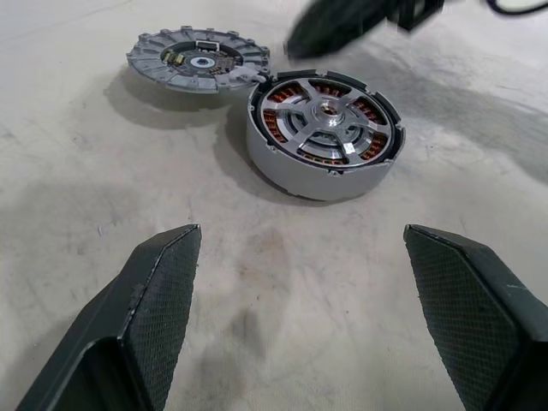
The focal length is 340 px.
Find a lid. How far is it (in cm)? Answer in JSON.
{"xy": [189, 60], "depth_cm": 17.7}
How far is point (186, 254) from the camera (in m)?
0.091
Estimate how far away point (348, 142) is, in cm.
15.0
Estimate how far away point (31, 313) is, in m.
0.106
